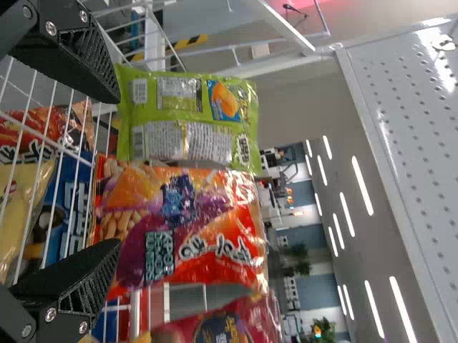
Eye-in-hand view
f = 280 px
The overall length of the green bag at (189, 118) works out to 21.5 cm.
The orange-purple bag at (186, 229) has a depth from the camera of 32.4 cm.
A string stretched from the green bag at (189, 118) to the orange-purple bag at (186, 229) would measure 16.0 cm.
